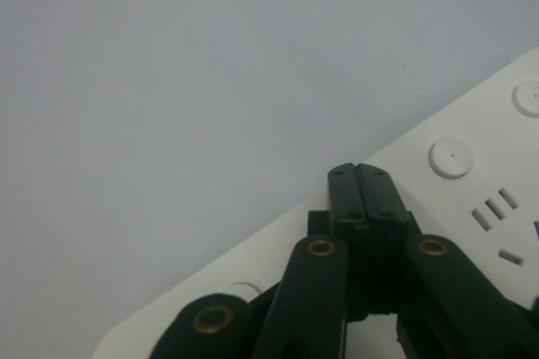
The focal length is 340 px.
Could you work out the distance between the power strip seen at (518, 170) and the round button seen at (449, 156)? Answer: About 2.4 centimetres.
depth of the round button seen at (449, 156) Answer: About 11.5 centimetres.
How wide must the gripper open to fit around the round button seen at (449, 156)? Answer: About 1.4 centimetres.
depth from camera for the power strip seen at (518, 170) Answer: About 11.5 centimetres.
